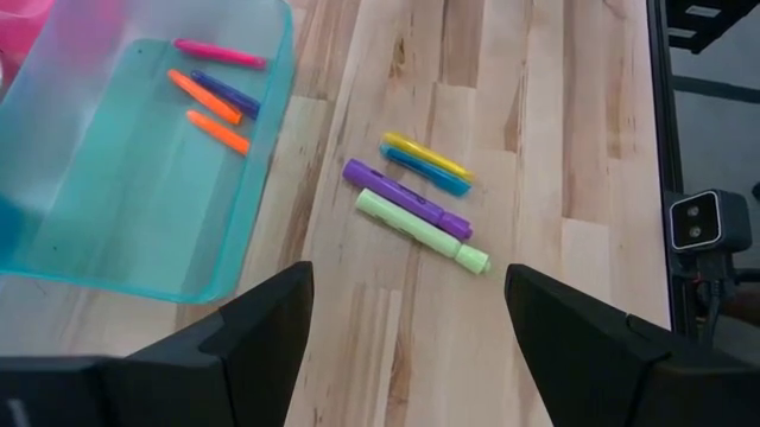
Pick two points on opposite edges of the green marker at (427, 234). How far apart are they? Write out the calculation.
Real span ~ 12.2 cm
Opposite edges: (358, 196), (488, 268)
Span in the image = sqrt((488 - 358)**2 + (268 - 196)**2) = 149 px
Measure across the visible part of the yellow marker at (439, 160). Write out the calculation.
Real span ~ 8.6 cm
Opposite edges: (385, 135), (472, 175)
Span in the image = sqrt((472 - 385)**2 + (175 - 135)**2) = 96 px
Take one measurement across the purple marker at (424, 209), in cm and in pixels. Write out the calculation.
Real span ~ 12.1 cm
Opposite edges: (346, 167), (471, 235)
Span in the image = sqrt((471 - 346)**2 + (235 - 167)**2) = 142 px
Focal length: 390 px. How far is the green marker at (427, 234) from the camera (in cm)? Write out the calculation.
Depth = focal length * real span / span in the image = 390 * 12.2 / 149 = 31.9 cm
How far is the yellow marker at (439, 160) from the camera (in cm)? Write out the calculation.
Depth = focal length * real span / span in the image = 390 * 8.6 / 96 = 34.9 cm
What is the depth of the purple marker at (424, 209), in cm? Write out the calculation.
Depth = focal length * real span / span in the image = 390 * 12.1 / 142 = 33.2 cm
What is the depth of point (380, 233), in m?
0.33
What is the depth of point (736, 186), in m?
1.17
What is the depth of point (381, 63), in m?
0.38
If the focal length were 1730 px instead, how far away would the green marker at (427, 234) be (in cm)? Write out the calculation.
Depth = focal length * real span / span in the image = 1730 * 12.2 / 149 = 141.7 cm
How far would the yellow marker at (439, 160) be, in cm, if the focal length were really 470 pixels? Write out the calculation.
Depth = focal length * real span / span in the image = 470 * 8.6 / 96 = 42.1 cm
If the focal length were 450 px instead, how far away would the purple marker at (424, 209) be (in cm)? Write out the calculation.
Depth = focal length * real span / span in the image = 450 * 12.1 / 142 = 38.3 cm
